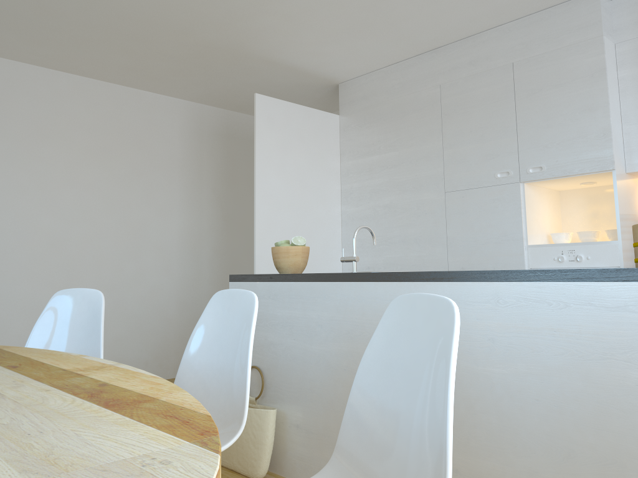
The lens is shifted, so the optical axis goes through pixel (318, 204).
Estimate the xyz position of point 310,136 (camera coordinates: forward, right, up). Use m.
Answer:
(4.81, -0.07, 0.59)

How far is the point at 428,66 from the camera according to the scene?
4.39 metres

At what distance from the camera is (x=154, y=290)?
5.11 meters

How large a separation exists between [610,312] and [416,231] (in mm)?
2740

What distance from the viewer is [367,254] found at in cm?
471

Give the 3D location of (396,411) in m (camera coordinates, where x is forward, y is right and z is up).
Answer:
(1.17, 0.16, -0.44)

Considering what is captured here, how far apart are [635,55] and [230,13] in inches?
103

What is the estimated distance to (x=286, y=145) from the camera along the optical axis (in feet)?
15.1

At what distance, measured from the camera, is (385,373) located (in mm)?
1232

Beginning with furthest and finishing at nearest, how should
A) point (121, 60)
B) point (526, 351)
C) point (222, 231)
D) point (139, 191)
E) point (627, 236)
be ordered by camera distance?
point (222, 231) > point (139, 191) > point (121, 60) > point (627, 236) > point (526, 351)

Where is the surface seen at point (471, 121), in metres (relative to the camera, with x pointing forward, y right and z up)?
(4.07, 1.13, 0.62)

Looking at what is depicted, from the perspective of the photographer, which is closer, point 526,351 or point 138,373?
point 138,373

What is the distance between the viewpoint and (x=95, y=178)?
15.9 feet

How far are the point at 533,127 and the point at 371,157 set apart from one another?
144 cm

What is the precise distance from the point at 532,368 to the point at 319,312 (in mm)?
1004

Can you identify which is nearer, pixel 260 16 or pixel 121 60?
pixel 260 16

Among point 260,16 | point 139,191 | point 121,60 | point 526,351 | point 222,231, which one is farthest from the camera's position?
point 222,231

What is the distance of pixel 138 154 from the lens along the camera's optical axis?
514 cm

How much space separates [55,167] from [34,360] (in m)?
3.54

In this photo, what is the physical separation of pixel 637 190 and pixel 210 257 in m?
3.78

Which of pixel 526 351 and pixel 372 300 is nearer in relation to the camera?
pixel 526 351

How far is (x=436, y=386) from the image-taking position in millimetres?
1052

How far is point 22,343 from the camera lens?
431 cm
